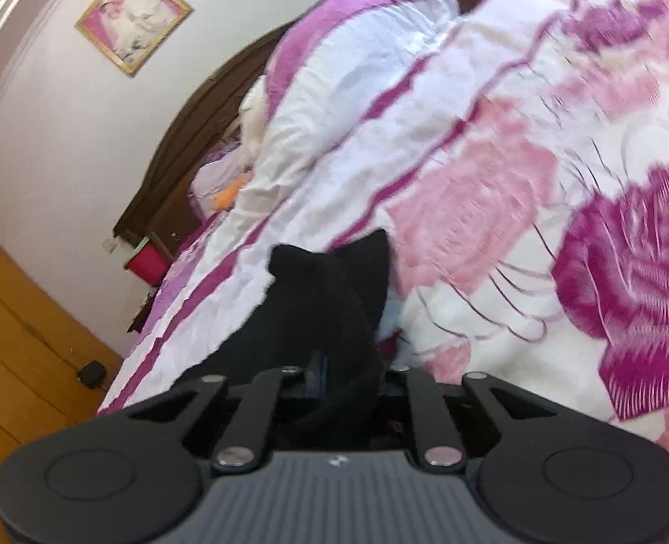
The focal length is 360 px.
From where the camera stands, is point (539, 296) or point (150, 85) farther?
point (150, 85)

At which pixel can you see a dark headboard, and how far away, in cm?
[181,164], 194.0 cm

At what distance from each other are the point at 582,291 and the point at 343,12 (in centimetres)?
87.7

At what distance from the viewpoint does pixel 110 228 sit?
207.8 centimetres

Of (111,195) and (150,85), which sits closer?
(150,85)

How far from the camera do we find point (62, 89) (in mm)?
1628

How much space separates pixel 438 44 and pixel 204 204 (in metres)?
1.58

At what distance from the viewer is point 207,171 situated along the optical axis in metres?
1.87

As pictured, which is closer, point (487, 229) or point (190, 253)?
point (487, 229)

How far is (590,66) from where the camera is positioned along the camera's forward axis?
16.4 cm

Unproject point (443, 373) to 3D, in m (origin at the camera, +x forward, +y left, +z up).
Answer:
(0.123, -0.040, -0.037)

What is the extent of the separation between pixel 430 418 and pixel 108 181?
98.15 inches

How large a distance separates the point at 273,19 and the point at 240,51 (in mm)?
282

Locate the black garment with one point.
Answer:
[329,308]

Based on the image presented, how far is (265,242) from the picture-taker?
0.41 meters

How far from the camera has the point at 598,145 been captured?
0.12m

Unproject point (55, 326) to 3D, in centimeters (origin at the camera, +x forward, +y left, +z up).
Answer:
(206.8, 210.9, -41.8)

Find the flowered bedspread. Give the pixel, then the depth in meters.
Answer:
[574, 221], 0.114 meters

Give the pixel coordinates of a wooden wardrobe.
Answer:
(9, 332)

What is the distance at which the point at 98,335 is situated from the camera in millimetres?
2385

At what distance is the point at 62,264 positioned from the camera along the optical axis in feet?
6.94
